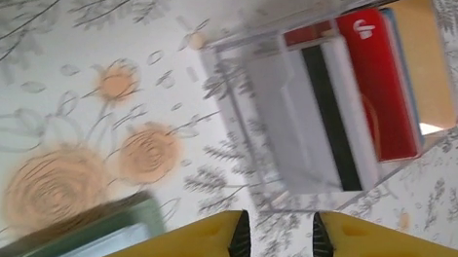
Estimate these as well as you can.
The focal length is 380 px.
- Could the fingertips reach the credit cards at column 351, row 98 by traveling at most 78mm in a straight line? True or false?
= false
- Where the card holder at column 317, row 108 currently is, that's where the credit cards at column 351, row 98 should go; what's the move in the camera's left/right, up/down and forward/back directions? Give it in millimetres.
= 17 left, then 5 down, then 6 forward
